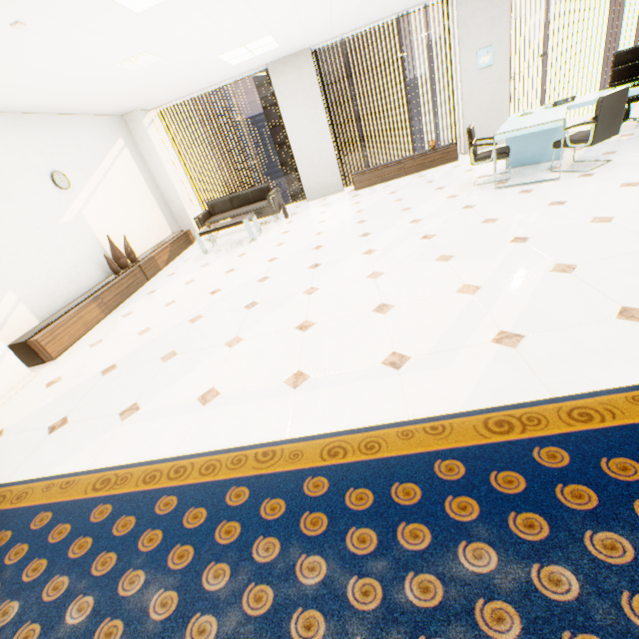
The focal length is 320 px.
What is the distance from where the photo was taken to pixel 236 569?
1425mm

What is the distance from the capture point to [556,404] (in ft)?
5.40

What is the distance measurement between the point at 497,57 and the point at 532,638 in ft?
30.3

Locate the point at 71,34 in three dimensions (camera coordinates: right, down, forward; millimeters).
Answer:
(-2493, -2865, 3211)

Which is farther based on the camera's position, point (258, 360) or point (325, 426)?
point (258, 360)

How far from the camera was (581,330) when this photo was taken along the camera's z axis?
202cm

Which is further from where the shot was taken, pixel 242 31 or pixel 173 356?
pixel 242 31

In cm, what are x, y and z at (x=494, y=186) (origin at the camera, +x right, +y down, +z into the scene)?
(265, -202, 484)

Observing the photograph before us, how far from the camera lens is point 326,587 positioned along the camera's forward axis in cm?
127

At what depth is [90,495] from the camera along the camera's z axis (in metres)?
2.03

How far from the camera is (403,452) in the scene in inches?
65.6

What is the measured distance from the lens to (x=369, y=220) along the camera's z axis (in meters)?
5.42

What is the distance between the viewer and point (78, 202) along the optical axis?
5.57 m

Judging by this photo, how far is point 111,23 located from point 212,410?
4026mm

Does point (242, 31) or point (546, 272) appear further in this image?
point (242, 31)

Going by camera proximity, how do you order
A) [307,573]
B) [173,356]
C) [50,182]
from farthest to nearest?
[50,182]
[173,356]
[307,573]

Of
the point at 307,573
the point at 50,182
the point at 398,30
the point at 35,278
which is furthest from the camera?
the point at 398,30

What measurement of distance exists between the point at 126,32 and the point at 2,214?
2.89 meters

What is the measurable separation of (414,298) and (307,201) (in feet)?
20.9

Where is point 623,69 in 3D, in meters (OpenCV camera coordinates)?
(5.20, -4.28, 5.47)

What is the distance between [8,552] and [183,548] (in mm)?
1182

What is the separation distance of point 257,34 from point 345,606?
22.2ft

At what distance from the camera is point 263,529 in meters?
1.54
